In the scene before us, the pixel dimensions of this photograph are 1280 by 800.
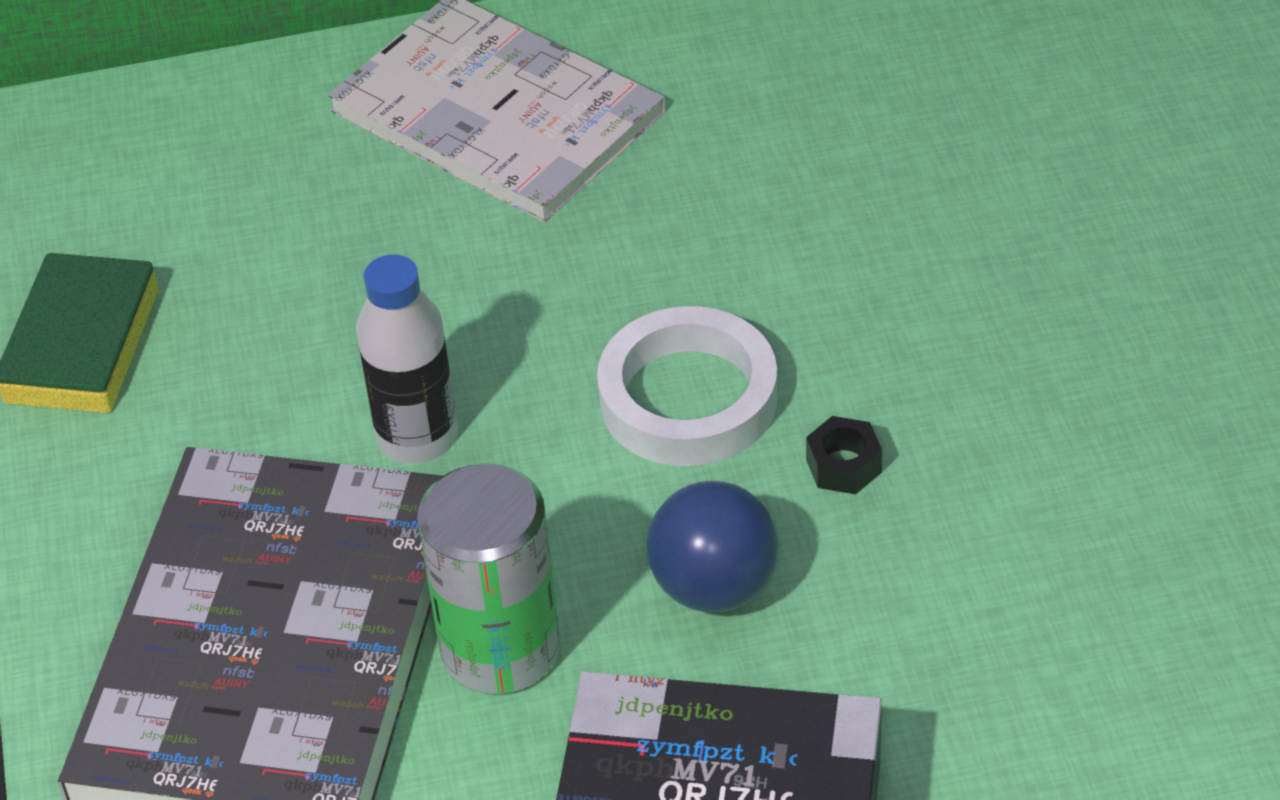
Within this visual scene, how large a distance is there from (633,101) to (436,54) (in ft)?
0.460

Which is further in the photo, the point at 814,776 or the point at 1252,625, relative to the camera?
the point at 1252,625

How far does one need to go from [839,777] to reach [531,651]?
0.193 meters

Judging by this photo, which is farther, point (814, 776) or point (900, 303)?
point (900, 303)

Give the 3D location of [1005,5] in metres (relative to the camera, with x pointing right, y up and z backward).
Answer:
(0.244, 0.263, -1.900)

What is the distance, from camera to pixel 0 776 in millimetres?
2515

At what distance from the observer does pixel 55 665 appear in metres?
1.571

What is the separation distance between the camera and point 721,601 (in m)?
1.536

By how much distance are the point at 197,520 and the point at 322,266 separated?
23.4 centimetres

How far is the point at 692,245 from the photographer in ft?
5.788

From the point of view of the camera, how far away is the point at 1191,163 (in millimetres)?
1791

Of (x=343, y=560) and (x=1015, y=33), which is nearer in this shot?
(x=343, y=560)

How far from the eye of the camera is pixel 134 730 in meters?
1.502

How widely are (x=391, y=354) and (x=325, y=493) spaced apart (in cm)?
8.9

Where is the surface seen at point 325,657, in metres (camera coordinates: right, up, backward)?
(-0.169, -0.138, -1.528)

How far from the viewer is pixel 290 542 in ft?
5.192

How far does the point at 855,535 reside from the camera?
5.262 ft
